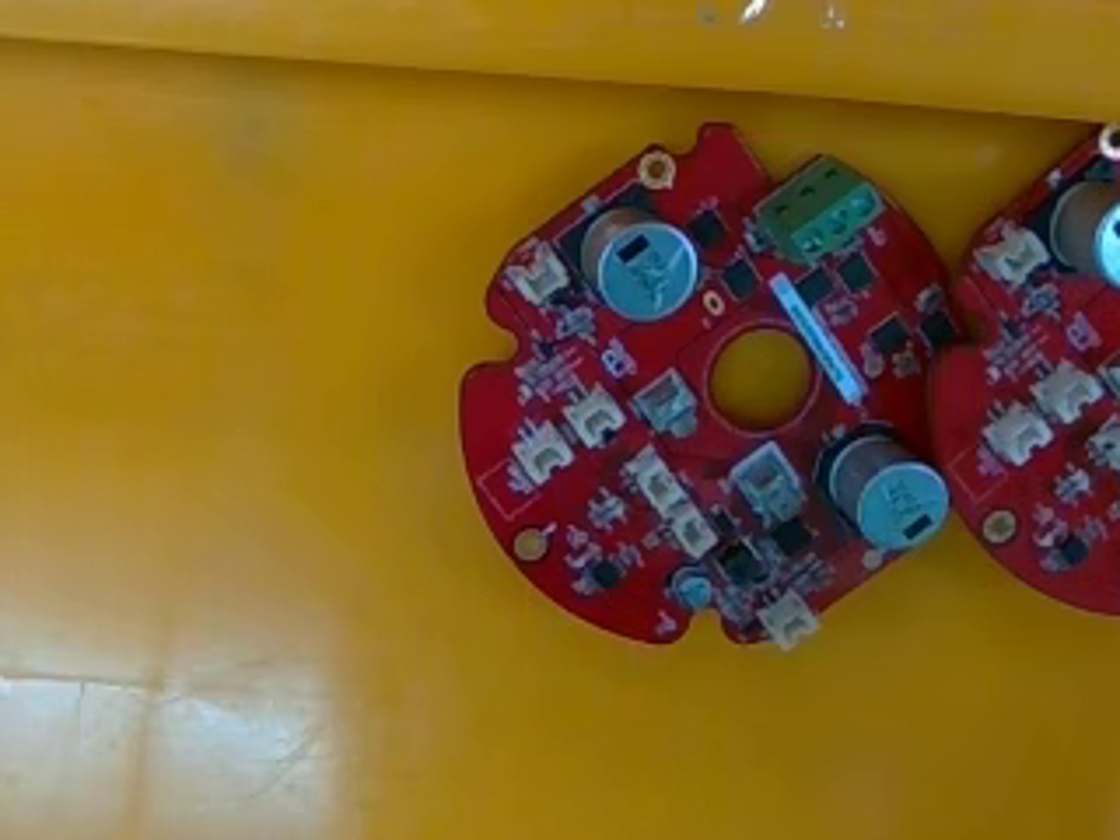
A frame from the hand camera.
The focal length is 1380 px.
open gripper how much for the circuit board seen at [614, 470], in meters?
0.080

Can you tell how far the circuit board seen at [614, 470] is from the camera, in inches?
9.5

